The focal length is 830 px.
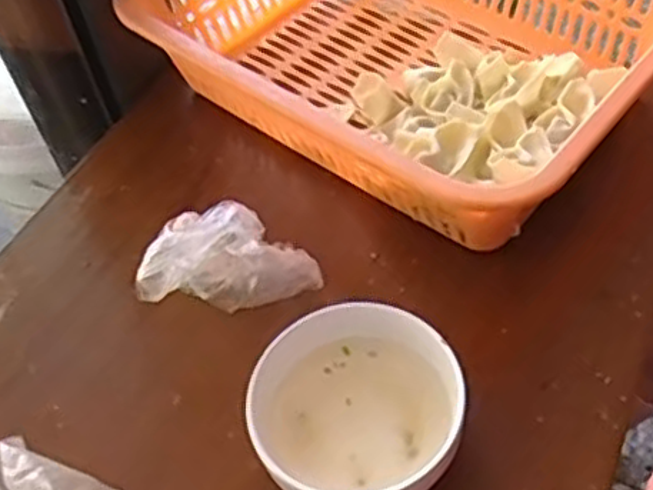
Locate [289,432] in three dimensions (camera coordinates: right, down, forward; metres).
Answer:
(-0.021, 0.108, 0.492)

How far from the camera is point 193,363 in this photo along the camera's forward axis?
1.791 ft

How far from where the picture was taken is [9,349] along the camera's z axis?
0.57 m

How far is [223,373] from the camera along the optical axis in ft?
1.77

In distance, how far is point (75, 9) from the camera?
25.39 inches

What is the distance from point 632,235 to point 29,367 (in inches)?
16.09

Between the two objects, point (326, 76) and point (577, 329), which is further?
point (326, 76)

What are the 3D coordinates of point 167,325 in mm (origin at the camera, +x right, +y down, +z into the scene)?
(-104, 52, 563)

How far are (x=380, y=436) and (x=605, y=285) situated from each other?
182 millimetres

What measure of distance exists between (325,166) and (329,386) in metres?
0.19

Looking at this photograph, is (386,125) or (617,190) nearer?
(617,190)

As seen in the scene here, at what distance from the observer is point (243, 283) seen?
21.00 inches

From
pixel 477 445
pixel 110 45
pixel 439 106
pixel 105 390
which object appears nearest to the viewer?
pixel 477 445

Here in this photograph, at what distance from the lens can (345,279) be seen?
581 millimetres

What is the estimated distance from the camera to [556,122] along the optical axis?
0.56 meters

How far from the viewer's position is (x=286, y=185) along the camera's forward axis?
643 mm

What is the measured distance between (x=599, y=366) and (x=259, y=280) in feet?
0.72

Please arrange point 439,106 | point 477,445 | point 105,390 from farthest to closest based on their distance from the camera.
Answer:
1. point 439,106
2. point 105,390
3. point 477,445

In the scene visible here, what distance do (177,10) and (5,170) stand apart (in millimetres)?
458

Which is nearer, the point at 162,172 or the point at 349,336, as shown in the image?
the point at 349,336

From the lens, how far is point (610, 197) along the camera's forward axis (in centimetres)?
56.8

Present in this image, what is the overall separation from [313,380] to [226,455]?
2.66 inches

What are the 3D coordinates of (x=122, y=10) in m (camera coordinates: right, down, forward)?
(-0.151, -0.174, 0.627)
